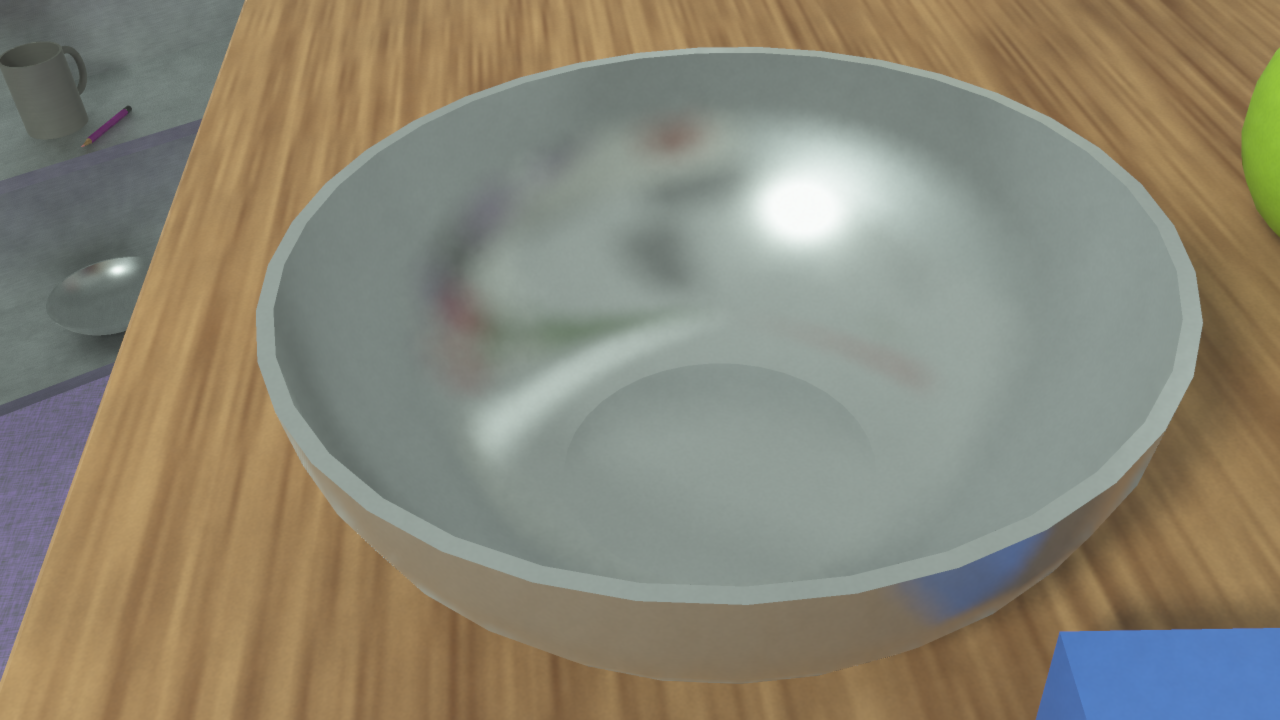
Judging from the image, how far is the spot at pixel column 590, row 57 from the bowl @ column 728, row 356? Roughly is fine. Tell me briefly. 17 centimeters or so.
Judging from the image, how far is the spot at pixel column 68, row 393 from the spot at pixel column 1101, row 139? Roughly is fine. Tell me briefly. 166 centimeters or so.
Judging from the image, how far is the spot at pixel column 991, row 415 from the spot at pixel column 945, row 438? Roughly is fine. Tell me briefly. 1 centimeter or so.
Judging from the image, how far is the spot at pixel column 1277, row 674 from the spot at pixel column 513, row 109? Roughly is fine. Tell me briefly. 19 centimeters or so.
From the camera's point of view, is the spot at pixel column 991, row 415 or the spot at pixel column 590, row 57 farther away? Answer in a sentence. The more distant is the spot at pixel column 590, row 57.
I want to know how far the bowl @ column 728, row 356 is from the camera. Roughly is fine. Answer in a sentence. I'd say 28 centimeters.
